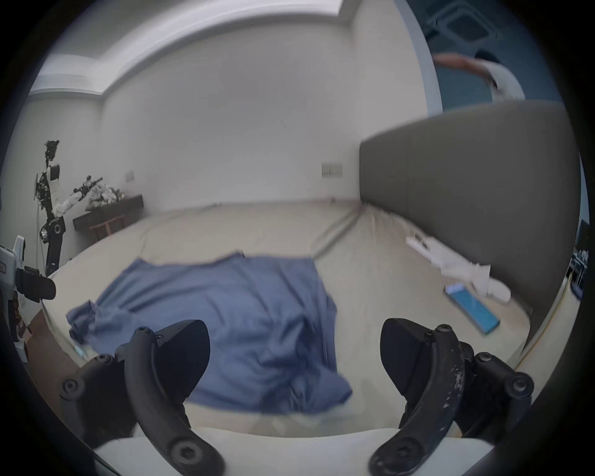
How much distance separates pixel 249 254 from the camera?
0.551m

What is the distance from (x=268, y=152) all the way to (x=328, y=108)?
635 millimetres

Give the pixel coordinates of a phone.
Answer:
[471, 308]

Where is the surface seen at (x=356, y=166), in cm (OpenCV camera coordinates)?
(50.6, -62.2, 138.1)

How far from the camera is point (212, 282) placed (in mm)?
393

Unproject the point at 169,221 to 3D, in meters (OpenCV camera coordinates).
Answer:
(-0.922, -0.120, 1.045)

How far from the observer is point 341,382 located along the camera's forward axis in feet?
0.568

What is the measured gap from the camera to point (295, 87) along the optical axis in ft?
3.670

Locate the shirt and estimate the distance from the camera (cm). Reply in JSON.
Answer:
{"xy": [231, 316], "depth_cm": 29.3}

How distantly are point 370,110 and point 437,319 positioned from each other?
63.66 inches

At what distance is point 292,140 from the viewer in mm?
1301

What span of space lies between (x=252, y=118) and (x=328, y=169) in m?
0.783

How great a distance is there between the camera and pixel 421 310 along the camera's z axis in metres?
0.277

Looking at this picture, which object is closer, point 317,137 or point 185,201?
point 317,137

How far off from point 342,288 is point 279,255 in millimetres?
235

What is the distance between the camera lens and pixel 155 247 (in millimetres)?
625

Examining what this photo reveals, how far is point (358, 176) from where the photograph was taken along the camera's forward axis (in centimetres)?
141.2

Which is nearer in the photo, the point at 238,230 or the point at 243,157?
the point at 238,230
